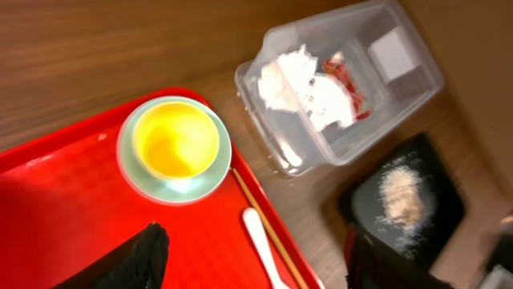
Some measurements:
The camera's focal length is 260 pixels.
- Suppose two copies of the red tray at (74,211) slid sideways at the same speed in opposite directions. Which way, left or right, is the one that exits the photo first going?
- Left.
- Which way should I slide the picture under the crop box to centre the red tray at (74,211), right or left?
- Right.
